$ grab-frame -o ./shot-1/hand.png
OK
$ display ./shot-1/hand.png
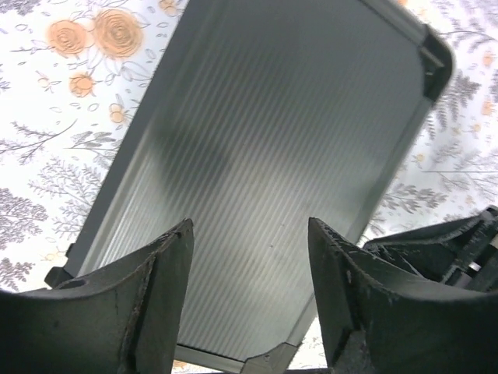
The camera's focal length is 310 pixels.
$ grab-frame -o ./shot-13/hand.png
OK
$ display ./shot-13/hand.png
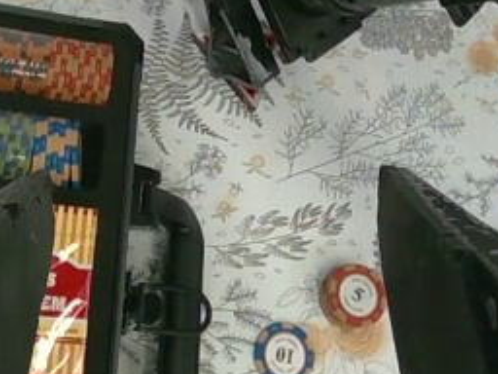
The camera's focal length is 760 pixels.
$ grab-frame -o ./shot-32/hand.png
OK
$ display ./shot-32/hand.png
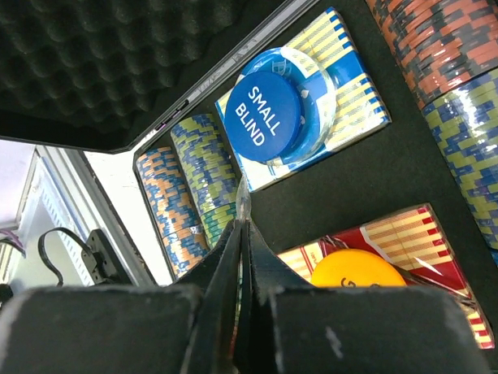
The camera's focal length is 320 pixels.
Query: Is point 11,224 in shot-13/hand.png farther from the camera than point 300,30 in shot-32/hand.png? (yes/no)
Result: No.
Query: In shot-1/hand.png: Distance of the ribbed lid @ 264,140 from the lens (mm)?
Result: 220
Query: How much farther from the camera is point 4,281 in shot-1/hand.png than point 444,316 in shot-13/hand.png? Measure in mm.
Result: 181
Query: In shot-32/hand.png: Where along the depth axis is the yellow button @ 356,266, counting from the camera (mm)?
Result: 149
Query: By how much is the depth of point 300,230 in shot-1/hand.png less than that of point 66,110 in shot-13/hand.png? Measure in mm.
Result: 192
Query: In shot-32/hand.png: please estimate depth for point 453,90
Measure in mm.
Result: 126
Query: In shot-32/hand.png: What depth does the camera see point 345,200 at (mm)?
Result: 172
